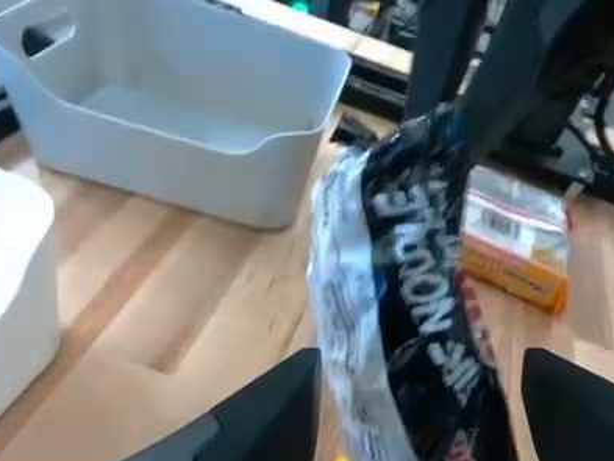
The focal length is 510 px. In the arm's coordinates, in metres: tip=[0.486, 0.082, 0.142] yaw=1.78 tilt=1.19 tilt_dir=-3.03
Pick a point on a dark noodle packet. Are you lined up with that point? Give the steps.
Dark noodle packet: pixel (419, 314)
Going straight down, the gripper lands at: (429, 373)
Error right in the image ~ -0.007 m
Error up in the image ~ 0.002 m
Image right, in the arm's axes = (cos(yaw), sin(yaw)) = (cos(1.78), sin(1.78)) = (-0.208, 0.978)
Image up, in the arm's axes = (-sin(yaw), cos(yaw)) = (-0.978, -0.208)
Move = error right * image right + error up * image up = -0.007 * (-0.208, 0.978) + 0.002 * (-0.978, -0.208) = (0.000, -0.007) m
Target = tip + move = (0.486, 0.082) + (0.000, -0.007) = (0.486, 0.075) m
Distance to move = sqrt(0.000**2 + (-0.007)**2) = 0.007 m
Lined up (within 0.02 m)? 0.007 < 0.02, so yes
